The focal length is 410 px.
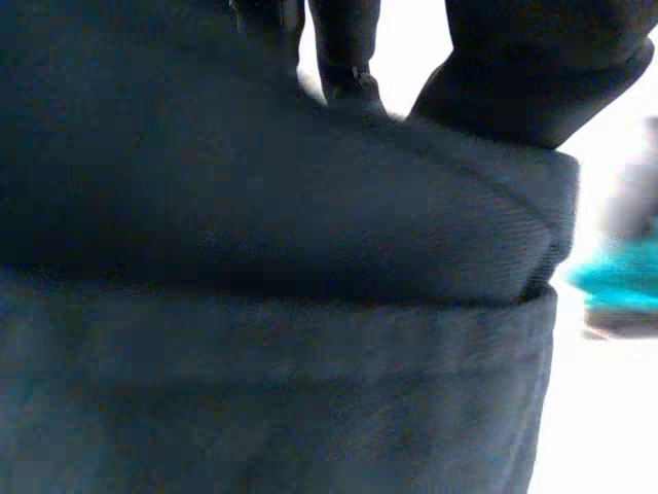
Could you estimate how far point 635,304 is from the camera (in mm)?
489
